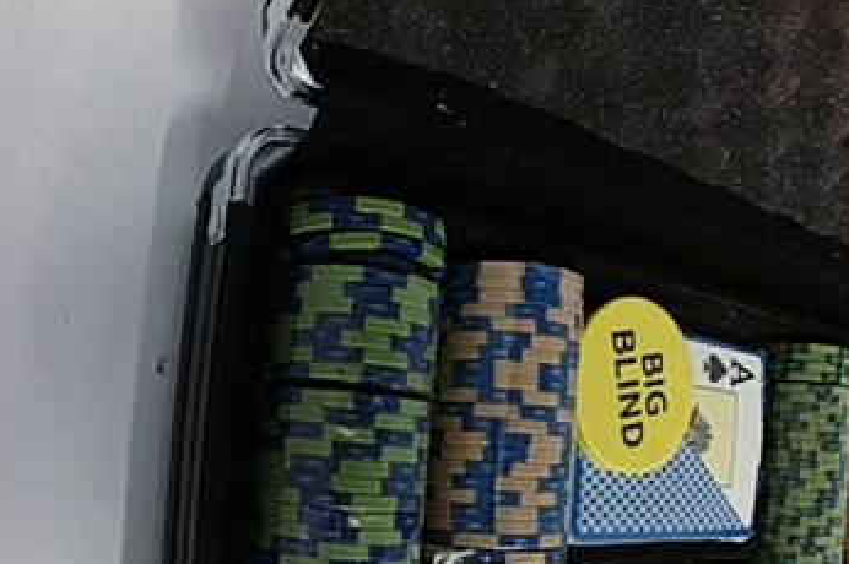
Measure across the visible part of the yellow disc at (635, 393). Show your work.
Actual span ≈ 4.9 cm
Opposite edges: (635, 297), (635, 474)
Span in pixels = 474 − 297 = 177 px
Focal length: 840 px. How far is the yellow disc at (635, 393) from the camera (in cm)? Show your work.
Depth = focal length × actual span ÷ span in pixels = 840 × 4.9 ÷ 177 = 23.3 cm
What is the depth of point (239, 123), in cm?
20.3
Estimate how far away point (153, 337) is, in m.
0.189
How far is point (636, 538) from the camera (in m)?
0.237
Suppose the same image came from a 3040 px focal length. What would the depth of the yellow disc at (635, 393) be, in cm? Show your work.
Depth = focal length × actual span ÷ span in pixels = 3040 × 4.9 ÷ 177 = 84.2 cm
